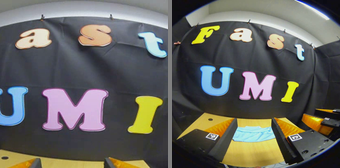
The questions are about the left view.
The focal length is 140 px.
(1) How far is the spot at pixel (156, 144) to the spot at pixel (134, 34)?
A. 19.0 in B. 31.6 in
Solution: B.
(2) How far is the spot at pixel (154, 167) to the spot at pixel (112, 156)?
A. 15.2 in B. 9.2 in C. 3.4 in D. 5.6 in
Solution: A.
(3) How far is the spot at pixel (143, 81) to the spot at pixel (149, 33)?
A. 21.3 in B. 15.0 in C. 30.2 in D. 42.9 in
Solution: B.
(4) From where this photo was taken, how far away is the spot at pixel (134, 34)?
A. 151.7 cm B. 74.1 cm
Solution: B.
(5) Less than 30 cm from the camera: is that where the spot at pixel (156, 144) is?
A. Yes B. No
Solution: B.
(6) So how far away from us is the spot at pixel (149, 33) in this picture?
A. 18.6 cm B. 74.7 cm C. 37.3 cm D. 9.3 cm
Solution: B.
